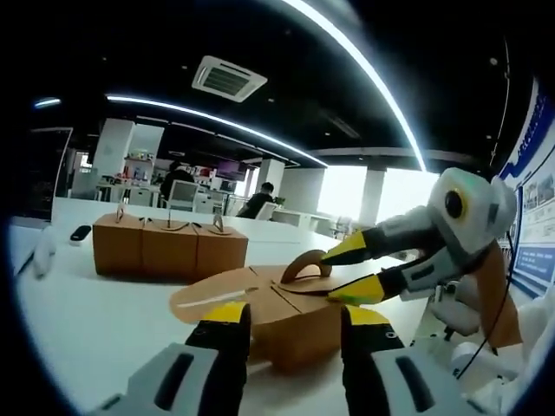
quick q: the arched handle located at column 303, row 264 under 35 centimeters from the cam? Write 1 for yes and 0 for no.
1
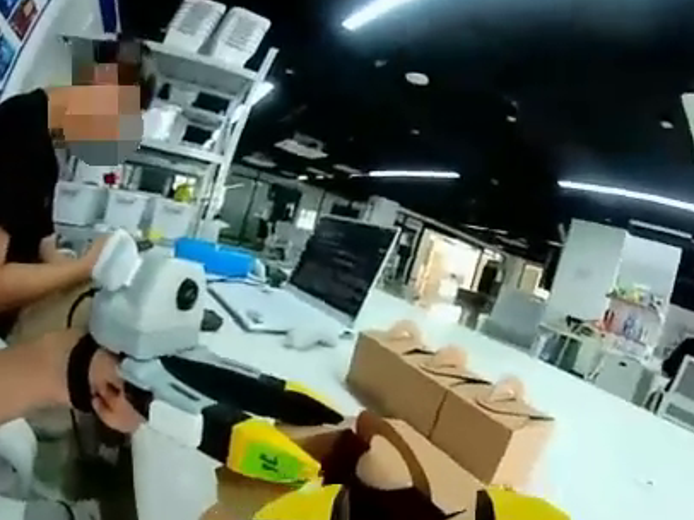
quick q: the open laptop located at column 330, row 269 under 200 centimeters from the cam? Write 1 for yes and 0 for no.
1
